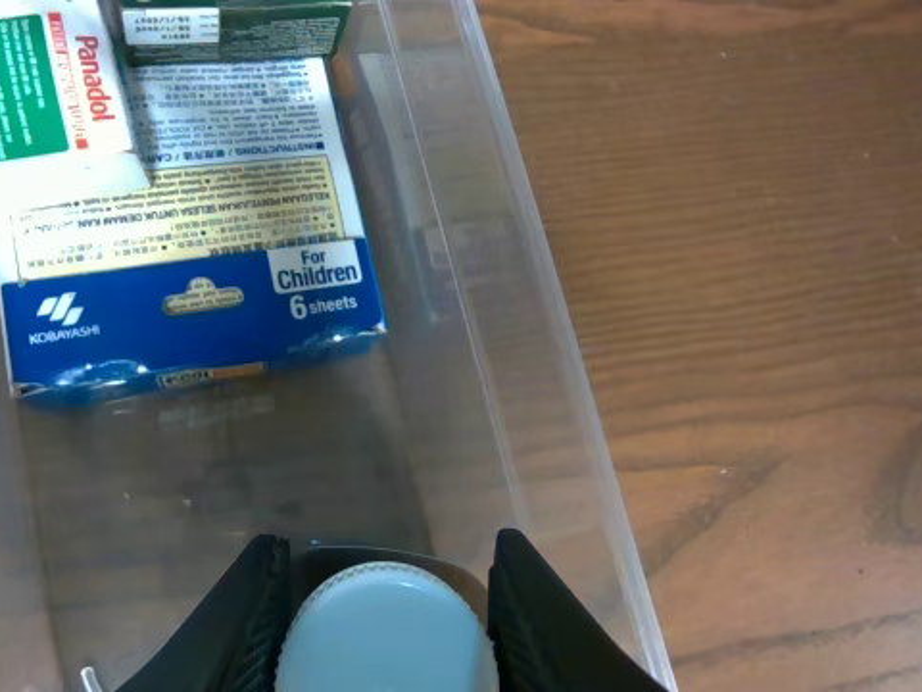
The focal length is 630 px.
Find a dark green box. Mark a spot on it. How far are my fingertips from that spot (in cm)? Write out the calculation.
Where the fingertips would meet: pixel (366, 568), depth ≈ 9.5 cm
Dark green box: pixel (177, 29), depth ≈ 17.3 cm
Forward = object depth - fingertip depth = 17.3 - 9.5 = 7.8 cm
Right of the fingertips ≈ -5.3 cm
Down from the fingertips ≈ -12.2 cm
Straight-line distance = sqrt(forward^2 + right^2 + down^2) = sqrt(7.8^2 + (-5.3)^2 + (-12.2)^2) = 15.4 cm
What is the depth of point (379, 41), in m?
0.239
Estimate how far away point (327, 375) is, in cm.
20.7
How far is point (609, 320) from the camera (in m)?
0.234
